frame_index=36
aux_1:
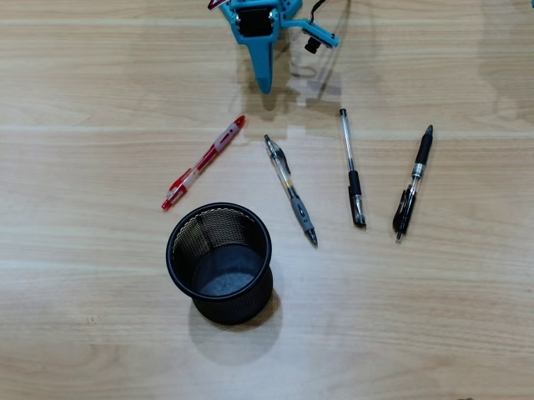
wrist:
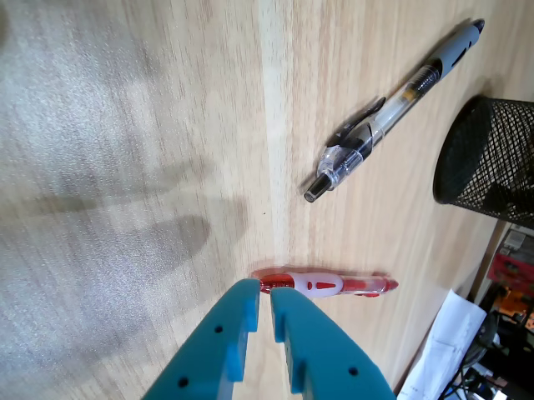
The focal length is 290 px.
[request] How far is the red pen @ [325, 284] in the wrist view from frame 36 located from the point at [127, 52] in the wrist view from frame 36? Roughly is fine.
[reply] 7 inches.
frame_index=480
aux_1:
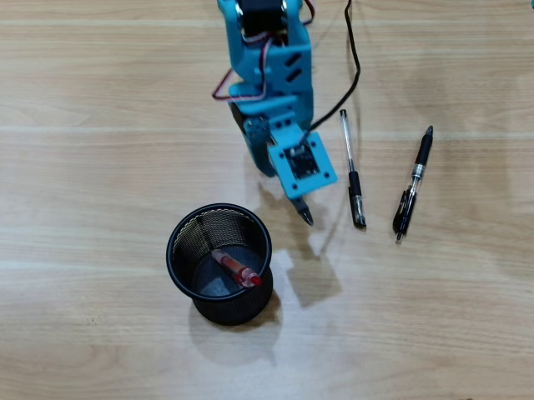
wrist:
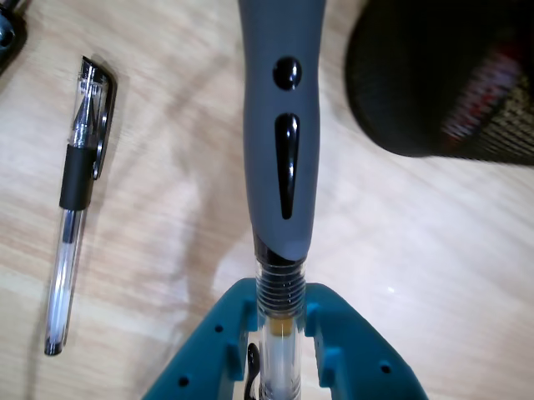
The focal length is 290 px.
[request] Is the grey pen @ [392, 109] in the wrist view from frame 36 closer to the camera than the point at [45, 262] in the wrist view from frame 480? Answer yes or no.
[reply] No.
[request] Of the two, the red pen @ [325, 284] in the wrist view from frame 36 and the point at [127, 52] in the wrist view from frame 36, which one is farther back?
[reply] The red pen @ [325, 284] in the wrist view from frame 36.
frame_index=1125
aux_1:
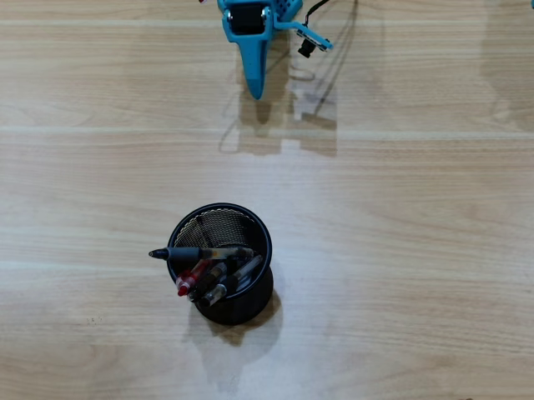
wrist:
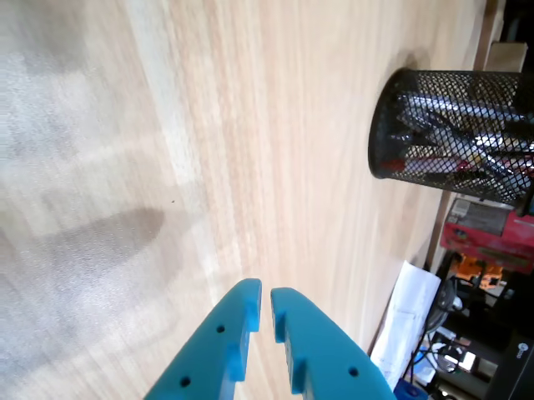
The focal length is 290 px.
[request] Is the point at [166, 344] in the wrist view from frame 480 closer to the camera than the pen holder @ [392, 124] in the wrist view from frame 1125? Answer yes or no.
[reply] Yes.
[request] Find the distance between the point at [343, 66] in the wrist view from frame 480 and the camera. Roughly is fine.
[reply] 6 inches.
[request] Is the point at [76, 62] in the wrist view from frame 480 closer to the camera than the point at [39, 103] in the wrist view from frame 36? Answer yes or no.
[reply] No.
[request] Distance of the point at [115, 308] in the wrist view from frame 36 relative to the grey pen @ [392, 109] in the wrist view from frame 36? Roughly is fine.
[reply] 8 inches.
